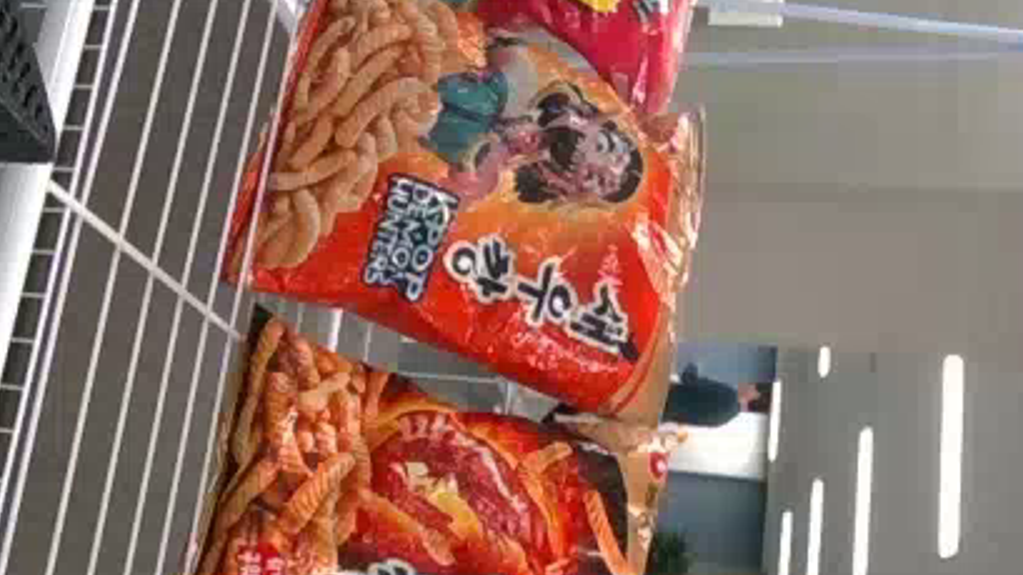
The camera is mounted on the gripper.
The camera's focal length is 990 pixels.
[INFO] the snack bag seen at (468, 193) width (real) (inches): 8
